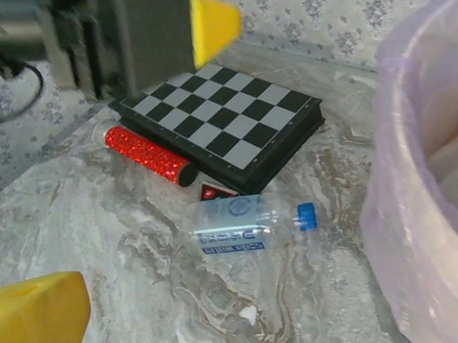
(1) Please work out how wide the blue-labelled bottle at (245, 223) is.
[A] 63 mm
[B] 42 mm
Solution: A
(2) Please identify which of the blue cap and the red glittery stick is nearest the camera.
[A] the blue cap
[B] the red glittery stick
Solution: A
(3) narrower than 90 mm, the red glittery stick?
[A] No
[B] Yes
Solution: B
